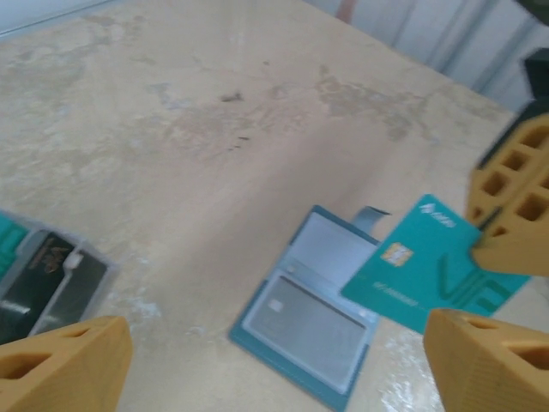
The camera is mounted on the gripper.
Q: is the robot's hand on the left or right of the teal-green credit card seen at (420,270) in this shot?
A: left
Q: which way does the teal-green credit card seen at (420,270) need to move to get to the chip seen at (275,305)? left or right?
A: left
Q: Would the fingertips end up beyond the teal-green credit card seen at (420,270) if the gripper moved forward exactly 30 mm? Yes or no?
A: no
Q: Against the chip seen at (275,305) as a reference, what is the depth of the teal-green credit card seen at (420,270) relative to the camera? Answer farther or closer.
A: closer
